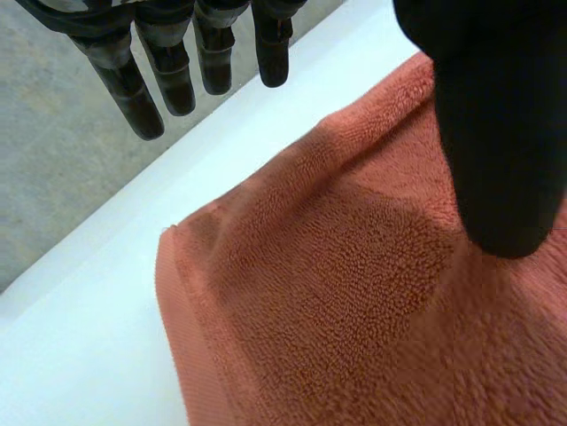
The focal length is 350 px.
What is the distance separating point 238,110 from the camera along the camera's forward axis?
19.03 inches

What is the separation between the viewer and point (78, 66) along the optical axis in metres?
0.457

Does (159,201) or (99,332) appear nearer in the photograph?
(99,332)

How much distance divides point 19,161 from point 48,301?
0.688 feet

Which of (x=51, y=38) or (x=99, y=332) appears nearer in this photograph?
(x=99, y=332)

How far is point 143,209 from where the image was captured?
0.416m

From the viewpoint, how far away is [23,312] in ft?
1.289

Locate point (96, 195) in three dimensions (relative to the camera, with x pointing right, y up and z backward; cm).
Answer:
(-28.0, 3.0, -51.5)

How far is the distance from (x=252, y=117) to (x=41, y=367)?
0.332m

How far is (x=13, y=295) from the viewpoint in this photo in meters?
0.446

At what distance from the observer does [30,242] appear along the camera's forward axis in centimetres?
49.7

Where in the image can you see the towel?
(354, 294)

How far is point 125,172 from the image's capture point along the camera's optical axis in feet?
1.717

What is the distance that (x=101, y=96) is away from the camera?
1.572 ft

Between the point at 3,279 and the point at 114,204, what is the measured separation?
0.639 feet

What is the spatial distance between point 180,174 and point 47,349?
227 millimetres

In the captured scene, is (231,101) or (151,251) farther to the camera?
(231,101)

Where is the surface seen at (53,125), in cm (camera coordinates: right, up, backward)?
(-31.1, 12.2, -46.5)
